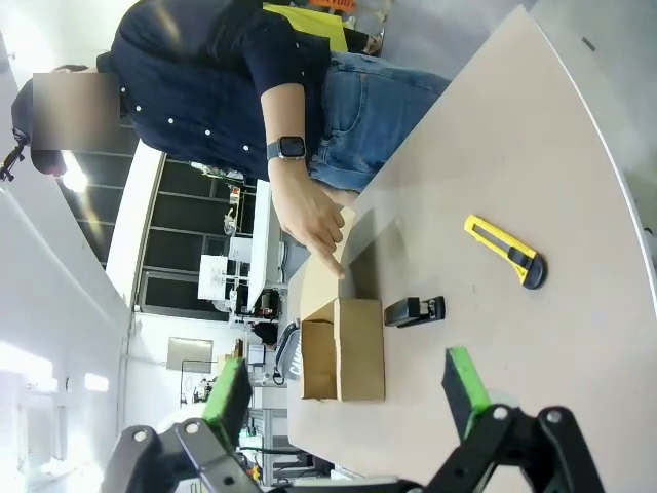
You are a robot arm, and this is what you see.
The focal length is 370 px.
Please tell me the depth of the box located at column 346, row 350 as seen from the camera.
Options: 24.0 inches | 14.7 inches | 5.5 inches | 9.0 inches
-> 24.0 inches
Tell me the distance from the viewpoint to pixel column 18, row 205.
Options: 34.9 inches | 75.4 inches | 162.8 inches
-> 75.4 inches
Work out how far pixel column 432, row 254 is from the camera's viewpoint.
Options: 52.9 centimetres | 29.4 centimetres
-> 52.9 centimetres
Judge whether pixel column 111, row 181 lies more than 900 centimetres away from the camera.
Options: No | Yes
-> No
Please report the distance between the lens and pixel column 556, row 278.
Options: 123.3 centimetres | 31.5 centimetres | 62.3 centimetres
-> 31.5 centimetres
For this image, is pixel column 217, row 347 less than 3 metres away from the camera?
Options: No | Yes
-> No
